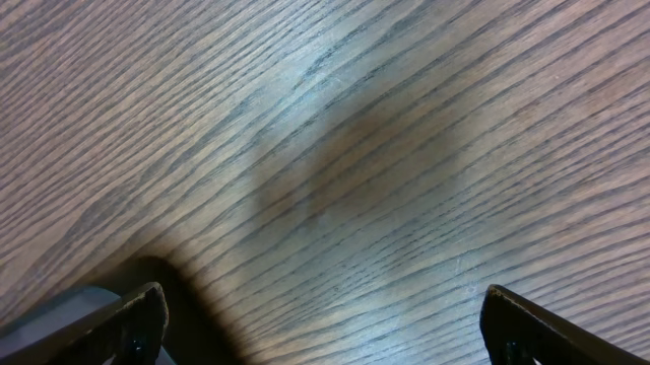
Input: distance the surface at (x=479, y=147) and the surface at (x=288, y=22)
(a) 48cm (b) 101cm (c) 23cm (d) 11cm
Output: d
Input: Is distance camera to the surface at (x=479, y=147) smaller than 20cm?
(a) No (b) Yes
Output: b
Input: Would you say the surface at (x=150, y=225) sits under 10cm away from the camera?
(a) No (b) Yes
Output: a
